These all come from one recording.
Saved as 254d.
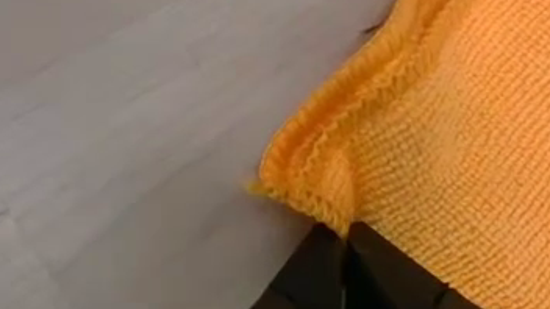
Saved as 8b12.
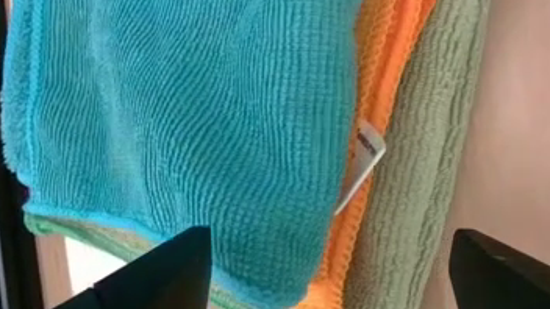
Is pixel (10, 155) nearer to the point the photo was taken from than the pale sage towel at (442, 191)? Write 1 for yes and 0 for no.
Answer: 0
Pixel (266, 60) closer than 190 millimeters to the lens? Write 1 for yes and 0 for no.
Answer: 1
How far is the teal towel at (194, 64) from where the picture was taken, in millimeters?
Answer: 147 millimeters
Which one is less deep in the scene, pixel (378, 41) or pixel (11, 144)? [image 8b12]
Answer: pixel (378, 41)
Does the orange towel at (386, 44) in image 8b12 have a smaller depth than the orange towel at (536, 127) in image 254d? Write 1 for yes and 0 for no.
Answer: 0
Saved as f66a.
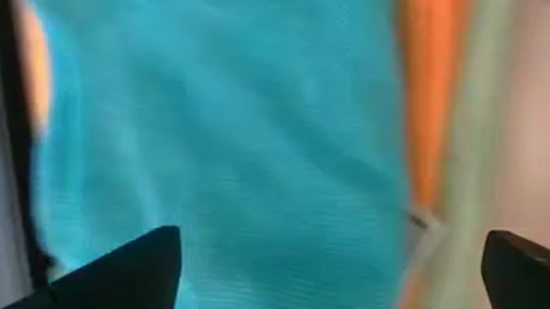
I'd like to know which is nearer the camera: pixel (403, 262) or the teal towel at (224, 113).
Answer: pixel (403, 262)
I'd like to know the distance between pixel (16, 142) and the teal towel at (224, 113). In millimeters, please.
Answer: 202 millimeters
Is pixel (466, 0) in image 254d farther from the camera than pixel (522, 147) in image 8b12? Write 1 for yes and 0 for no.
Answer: 0
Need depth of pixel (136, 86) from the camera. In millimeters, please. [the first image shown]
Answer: 103 millimeters
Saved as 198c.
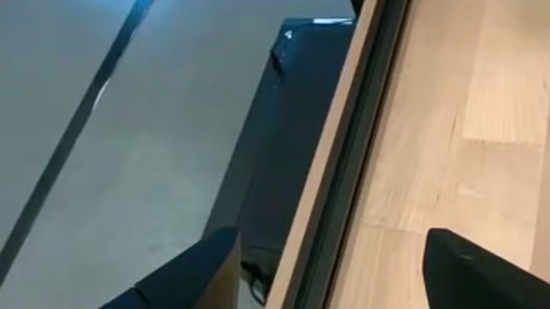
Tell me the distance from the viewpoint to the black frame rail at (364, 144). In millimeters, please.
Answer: 316 millimeters
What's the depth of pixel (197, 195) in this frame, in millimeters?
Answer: 1456 millimeters
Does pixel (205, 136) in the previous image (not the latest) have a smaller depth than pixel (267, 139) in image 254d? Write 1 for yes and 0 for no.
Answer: 0
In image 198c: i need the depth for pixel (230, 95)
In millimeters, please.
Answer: 1607 millimeters
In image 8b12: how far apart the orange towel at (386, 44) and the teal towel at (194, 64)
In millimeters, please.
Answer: 54 millimeters
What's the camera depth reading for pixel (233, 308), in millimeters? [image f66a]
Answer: 156 millimeters
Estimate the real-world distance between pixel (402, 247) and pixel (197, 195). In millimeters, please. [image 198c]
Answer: 1210 millimeters
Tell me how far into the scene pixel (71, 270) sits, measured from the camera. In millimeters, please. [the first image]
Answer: 97 millimeters
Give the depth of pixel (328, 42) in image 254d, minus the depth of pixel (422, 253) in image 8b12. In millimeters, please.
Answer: -35 millimeters
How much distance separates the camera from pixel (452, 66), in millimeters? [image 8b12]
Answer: 130 millimeters
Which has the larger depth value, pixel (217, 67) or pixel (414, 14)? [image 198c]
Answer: pixel (217, 67)
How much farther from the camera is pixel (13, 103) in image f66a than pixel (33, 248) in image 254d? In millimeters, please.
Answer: 224 millimeters
